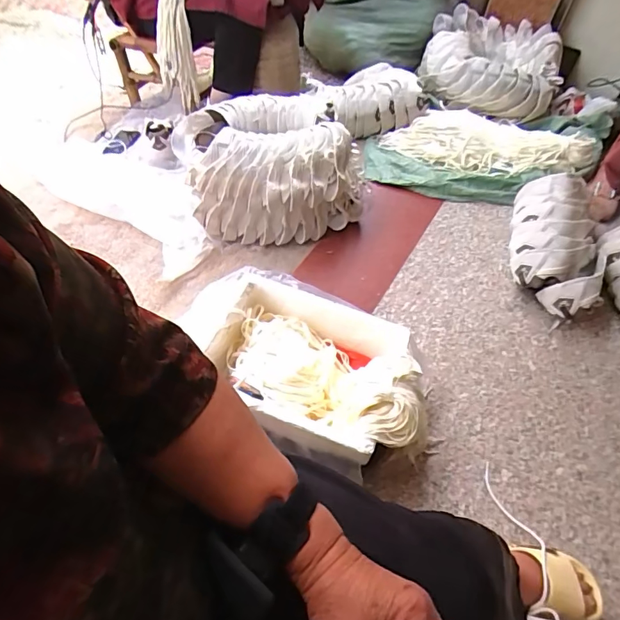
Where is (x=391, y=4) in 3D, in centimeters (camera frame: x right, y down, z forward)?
(28.8, -108.4, 164.1)

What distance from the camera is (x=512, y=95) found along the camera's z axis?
4.473 feet

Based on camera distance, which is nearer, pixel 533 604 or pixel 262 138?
pixel 533 604

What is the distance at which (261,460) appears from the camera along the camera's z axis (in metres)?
0.339

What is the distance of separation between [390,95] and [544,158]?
0.486m

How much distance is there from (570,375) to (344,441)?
0.578 meters

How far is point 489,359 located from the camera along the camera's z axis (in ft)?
3.300

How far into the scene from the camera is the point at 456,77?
145.3 cm

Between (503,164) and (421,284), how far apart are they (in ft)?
1.658

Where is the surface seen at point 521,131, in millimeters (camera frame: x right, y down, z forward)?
(638, -539, 1396)

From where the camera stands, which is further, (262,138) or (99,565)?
(262,138)

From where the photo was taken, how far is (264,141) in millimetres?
1096

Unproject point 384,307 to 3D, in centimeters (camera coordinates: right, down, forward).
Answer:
(17.5, -0.7, 108.1)

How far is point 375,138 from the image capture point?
5.041ft

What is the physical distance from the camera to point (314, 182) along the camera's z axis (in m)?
1.089

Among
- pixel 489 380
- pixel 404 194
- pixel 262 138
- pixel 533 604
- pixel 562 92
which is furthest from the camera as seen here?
pixel 562 92

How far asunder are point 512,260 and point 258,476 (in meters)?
0.942

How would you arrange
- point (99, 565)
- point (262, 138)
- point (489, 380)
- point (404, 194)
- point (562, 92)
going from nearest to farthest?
1. point (99, 565)
2. point (489, 380)
3. point (262, 138)
4. point (404, 194)
5. point (562, 92)

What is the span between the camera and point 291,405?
774 mm

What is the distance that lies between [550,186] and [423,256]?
336 millimetres

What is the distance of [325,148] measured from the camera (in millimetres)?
1084

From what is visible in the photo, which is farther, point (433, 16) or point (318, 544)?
point (433, 16)

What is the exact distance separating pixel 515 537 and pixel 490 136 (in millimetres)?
1110
